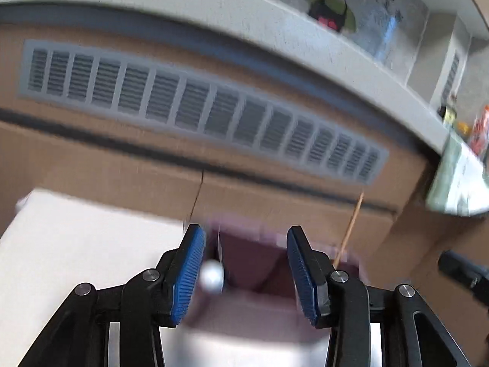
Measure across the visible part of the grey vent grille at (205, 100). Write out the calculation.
Physical span ~ 7.6 cm
Edge pixels: (196, 136), (212, 75)
Apparent span = sqrt((212 - 196)**2 + (136 - 75)**2) = 63 px
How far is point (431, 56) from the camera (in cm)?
74.8
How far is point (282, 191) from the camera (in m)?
0.36
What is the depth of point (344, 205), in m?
0.40
